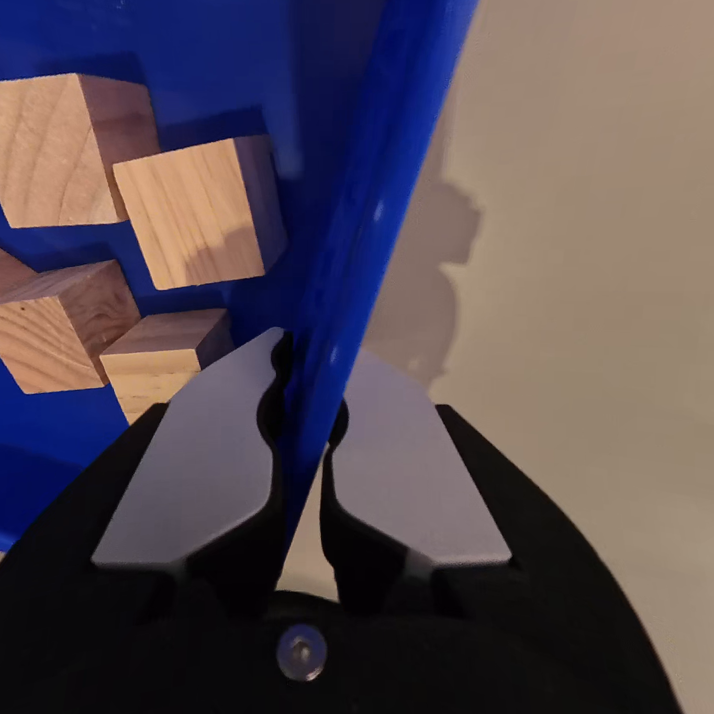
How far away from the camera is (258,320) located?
173 millimetres

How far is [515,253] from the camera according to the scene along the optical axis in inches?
6.36

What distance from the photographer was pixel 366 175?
8.8 cm

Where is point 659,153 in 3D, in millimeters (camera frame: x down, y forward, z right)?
(-65, 146, 94)

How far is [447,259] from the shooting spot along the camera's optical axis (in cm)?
16.4

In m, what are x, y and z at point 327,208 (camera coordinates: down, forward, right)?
(-0.053, 0.150, -0.012)

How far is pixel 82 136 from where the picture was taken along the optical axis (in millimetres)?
118

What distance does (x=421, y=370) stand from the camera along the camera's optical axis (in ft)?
0.62

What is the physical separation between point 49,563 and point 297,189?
13.2cm

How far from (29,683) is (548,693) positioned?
60mm

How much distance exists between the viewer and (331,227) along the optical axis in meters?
0.14

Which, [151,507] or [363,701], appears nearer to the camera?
[363,701]

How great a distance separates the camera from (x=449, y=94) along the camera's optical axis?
0.14 m

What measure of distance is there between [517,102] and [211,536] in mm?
151

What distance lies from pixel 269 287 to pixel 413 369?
72 millimetres

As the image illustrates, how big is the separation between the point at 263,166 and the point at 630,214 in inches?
4.90

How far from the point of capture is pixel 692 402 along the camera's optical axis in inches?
7.46

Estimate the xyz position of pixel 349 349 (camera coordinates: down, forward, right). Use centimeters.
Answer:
(-0.2, 8.2, -0.2)

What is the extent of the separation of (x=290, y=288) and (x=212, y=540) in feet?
0.38
